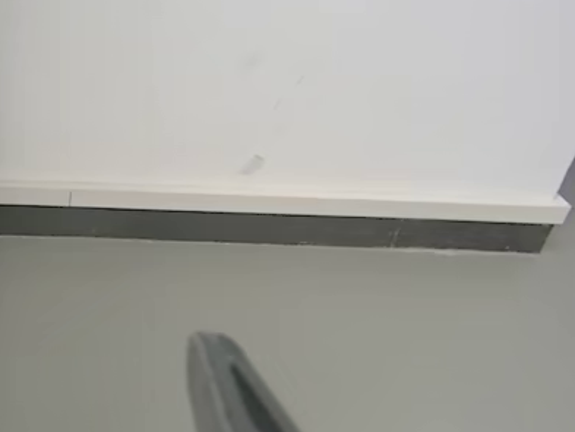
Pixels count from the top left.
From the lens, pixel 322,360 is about 79 centimetres away.
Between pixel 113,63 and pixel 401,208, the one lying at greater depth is pixel 401,208.
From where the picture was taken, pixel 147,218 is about 90 centimetres away.
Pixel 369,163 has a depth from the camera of 92 centimetres.
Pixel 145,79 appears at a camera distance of 81 centimetres.
